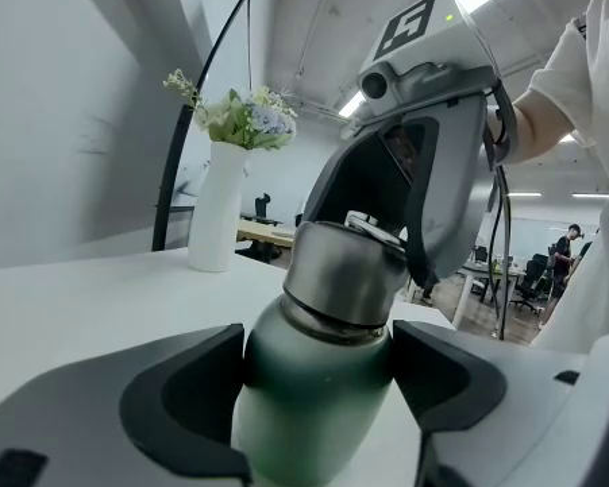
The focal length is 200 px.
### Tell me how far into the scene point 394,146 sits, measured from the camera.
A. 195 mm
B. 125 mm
B. 125 mm

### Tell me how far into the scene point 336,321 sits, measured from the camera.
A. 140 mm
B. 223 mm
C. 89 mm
C. 89 mm

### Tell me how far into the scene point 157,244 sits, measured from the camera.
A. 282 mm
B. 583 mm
B. 583 mm

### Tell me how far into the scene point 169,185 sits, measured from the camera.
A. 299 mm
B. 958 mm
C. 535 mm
C. 535 mm

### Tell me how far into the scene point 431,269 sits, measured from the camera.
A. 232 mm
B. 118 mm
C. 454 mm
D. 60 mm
D. 60 mm

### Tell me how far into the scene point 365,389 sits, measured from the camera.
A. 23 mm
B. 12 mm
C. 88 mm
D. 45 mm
C. 88 mm

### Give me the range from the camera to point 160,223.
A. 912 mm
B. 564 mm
B. 564 mm

